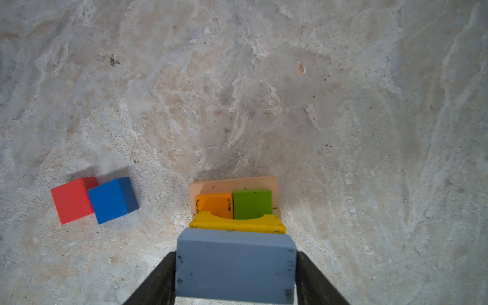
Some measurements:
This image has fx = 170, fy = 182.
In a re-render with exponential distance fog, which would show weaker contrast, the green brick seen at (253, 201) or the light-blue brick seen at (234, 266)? The green brick.
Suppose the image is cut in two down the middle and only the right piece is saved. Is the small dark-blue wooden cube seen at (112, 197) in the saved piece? No.
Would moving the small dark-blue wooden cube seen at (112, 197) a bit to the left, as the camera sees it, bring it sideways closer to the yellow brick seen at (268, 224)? No.
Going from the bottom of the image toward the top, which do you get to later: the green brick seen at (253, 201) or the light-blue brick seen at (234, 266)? The green brick.
